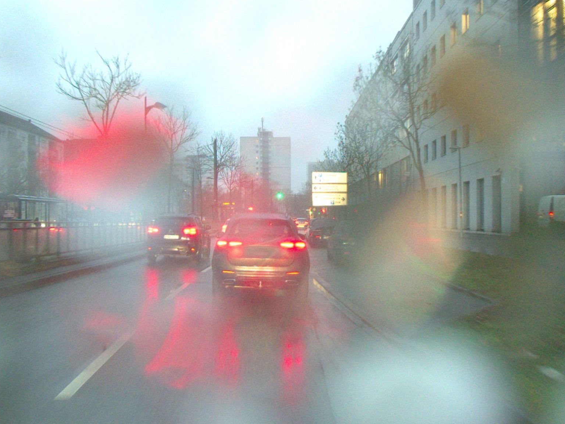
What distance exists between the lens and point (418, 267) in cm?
1641

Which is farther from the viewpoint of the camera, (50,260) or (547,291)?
(50,260)

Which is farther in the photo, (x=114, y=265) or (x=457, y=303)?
(x=114, y=265)

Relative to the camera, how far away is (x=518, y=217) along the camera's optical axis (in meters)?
30.5

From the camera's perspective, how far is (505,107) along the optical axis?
31381 millimetres

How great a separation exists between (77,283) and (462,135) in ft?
101

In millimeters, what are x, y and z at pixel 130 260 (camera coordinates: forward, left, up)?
(19488, 5032, -1536)

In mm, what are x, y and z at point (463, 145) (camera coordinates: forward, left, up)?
(38781, -11715, 4100)

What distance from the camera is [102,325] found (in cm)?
858

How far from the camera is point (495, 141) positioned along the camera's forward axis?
32.9 metres

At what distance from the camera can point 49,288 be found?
497 inches

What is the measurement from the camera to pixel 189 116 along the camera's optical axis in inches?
1341

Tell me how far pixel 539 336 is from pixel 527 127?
27549 millimetres

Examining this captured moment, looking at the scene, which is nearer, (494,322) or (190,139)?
(494,322)

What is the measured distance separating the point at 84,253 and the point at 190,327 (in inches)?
364

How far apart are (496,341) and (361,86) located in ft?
56.6

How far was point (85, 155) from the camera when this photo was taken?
4902cm

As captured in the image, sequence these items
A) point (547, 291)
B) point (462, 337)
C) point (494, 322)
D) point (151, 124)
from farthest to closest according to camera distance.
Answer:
1. point (151, 124)
2. point (547, 291)
3. point (494, 322)
4. point (462, 337)

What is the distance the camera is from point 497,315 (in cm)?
868

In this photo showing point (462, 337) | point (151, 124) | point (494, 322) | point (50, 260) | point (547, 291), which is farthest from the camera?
point (151, 124)

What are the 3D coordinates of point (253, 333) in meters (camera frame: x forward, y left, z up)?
(10.22, 0.50, -1.99)

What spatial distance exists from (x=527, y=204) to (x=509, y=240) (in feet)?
21.3

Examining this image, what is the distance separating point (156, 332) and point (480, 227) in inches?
1232
